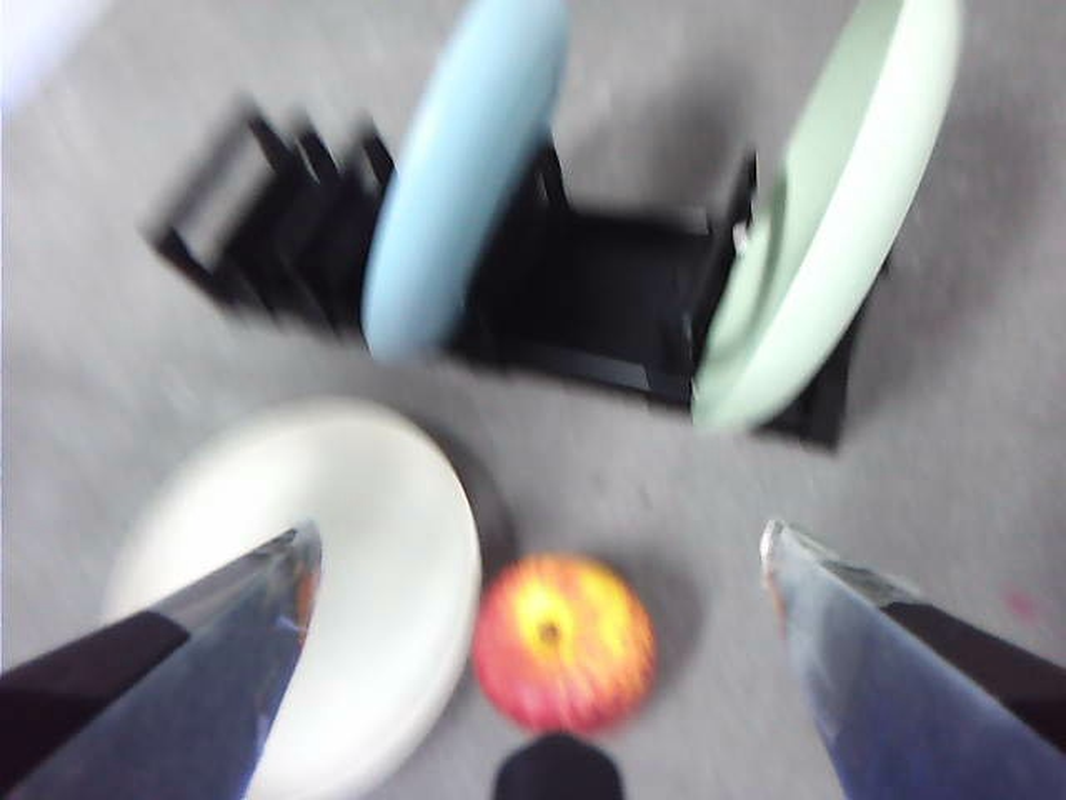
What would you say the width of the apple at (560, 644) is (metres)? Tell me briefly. Around 0.070 m, I'd say.
